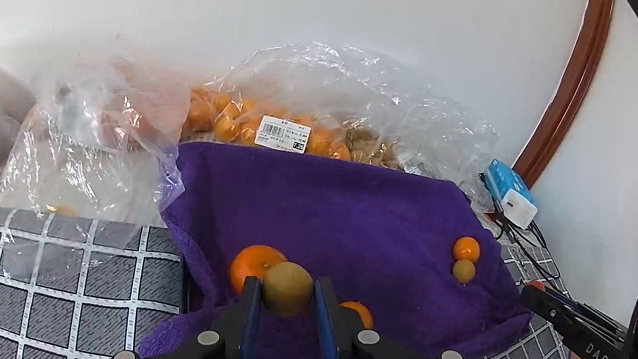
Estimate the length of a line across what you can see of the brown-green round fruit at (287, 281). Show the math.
Physical size ≈ 2.4 cm
Endpoints: (284, 261), (292, 315)
Size in the image = √((292 − 284)² + (315 − 261)²) = 55 px
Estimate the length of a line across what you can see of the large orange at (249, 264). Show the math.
Physical size ≈ 3.5 cm
Endpoints: (229, 280), (273, 248)
Size in the image = √((273 − 229)² + (280 − 248)²) = 54 px
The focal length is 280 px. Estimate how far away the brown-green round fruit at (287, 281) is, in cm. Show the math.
Depth = focal length × physical size / size in the image = 280 × 2.4 / 55 = 12.2 cm
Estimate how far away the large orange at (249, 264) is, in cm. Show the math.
Depth = focal length × physical size / size in the image = 280 × 3.5 / 54 = 18.1 cm
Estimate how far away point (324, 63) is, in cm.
28.5
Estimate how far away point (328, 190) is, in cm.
27.8
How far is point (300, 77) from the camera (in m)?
0.305
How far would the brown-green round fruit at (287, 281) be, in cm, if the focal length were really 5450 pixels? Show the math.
Depth = focal length × physical size / size in the image = 5450 × 2.4 / 55 = 237.8 cm
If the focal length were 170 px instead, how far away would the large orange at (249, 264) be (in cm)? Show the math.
Depth = focal length × physical size / size in the image = 170 × 3.5 / 54 = 11.0 cm
